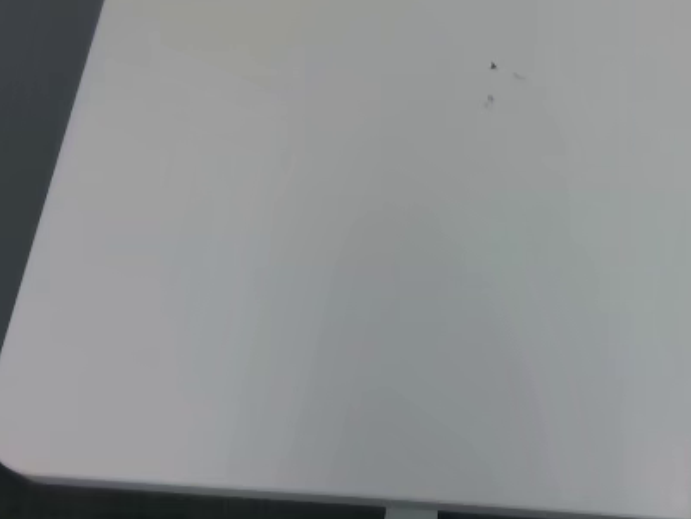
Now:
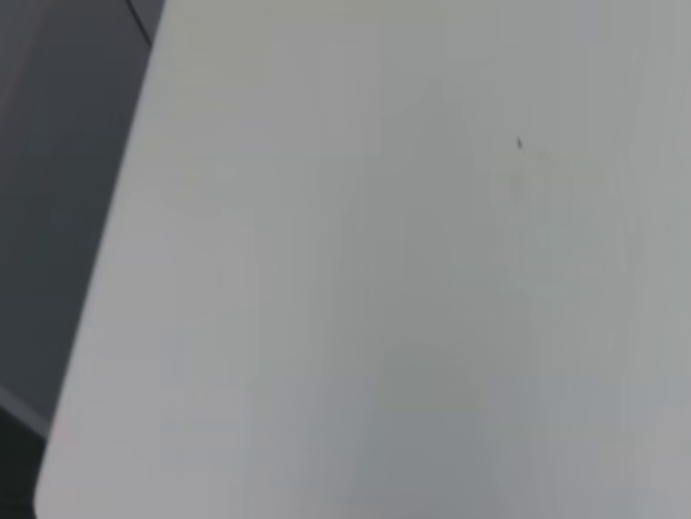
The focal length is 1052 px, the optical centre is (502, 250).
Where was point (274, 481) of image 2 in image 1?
[239, 400]
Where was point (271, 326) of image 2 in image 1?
[235, 244]
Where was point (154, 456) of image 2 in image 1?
[111, 374]
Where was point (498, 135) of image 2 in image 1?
[473, 52]
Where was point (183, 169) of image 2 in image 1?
[142, 84]
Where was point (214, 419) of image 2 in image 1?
[175, 338]
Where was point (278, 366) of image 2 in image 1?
[242, 284]
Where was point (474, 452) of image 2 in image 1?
[447, 371]
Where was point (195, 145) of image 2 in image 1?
[155, 59]
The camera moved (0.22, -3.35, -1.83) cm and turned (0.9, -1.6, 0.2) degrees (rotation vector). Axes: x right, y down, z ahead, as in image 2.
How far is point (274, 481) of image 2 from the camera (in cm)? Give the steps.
Same point in image 1: (239, 400)
Lens distortion: small
With the camera's turn undone = (239, 400) rotated by (-0.9, 1.6, -0.2) degrees = (270, 417)
Disparity in y = 417 − 481 = -64 px
Pixels from centre = 417 − 250 = 167 px
Depth = (focal length × move down − pixels from centre × move ahead) ÷ disparity = (1052 × (-3.35) − 167 × (-1.83)) ÷ (-64) = (-3524.2 − (-305.61)) ÷ (-64) = -3218.59 ÷ (-64) = 50.3 cm
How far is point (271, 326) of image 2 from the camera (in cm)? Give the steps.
Same point in image 1: (235, 244)
Lens distortion: small
With the camera's turn undone = (235, 244) rotated by (-0.9, 1.6, -0.2) degrees = (266, 261)
Disparity in y = 261 − 326 = -65 px
Pixels from centre = 261 − 250 = 11 px
Depth = (focal length × move down − pixels from centre × move ahead) ÷ disparity = (1052 × (-3.35) − 11 × (-1.83)) ÷ (-65) = (-3524.2 − (-20.13)) ÷ (-65) = -3504.07 ÷ (-65) = 53.9 cm
